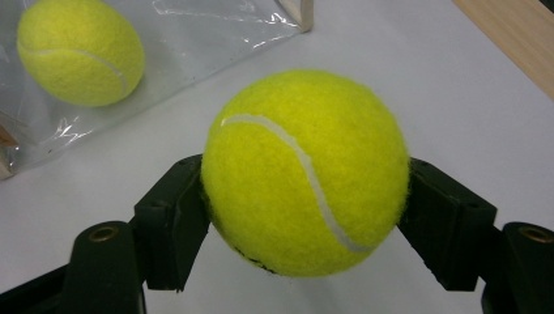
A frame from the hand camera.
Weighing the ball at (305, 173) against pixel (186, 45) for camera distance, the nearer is the ball at (305, 173).
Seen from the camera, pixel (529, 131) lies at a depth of 20.6 centimetres.
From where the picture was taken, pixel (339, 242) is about 6.9 centimetres away.
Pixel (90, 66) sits 16.0 centimetres from the camera.
